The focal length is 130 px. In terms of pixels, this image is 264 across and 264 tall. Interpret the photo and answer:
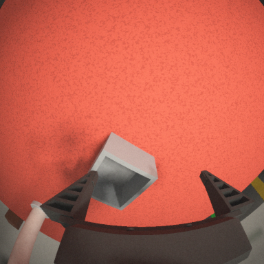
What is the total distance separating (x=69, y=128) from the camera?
0.203m

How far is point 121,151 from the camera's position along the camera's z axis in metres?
0.172

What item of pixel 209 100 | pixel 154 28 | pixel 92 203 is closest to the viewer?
pixel 154 28

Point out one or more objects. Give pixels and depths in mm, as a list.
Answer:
- bin [119,178]: 236 mm

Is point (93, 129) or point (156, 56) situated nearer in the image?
point (156, 56)

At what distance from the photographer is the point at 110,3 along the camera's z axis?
11.9 cm

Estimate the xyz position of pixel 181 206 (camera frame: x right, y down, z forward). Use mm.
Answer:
(128, 198, 277)

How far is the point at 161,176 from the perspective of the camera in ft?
0.766

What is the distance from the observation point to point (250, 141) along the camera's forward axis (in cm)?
19.5

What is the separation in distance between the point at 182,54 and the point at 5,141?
462mm

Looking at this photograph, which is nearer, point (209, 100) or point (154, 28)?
point (154, 28)

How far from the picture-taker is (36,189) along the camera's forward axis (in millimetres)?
291

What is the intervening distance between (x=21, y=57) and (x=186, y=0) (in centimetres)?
31.2

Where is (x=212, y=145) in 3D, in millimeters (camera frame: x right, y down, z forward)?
(149, 25, 202)

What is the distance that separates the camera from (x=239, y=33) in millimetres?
115

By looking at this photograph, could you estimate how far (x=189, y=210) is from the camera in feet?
0.941

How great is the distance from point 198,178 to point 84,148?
241 millimetres

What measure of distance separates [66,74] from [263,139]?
0.444 m
